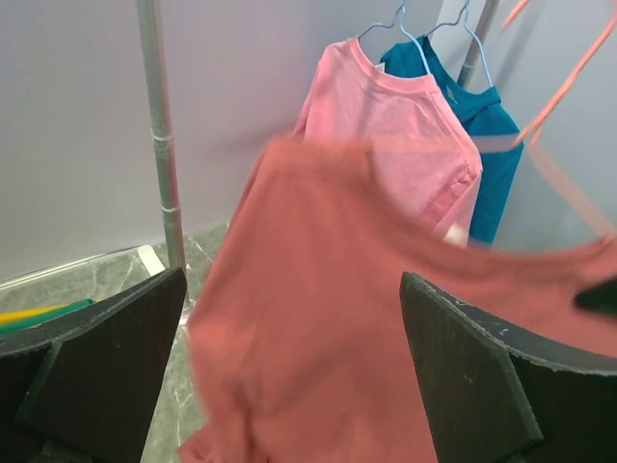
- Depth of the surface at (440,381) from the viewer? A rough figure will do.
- 105 mm
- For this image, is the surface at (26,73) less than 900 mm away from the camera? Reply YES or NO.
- YES
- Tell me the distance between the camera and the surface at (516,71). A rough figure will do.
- 726 mm
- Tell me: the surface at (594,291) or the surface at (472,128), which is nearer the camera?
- the surface at (594,291)
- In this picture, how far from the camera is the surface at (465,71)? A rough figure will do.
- 667 mm
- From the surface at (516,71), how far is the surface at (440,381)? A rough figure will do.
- 806 mm
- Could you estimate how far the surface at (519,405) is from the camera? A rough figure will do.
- 66 mm
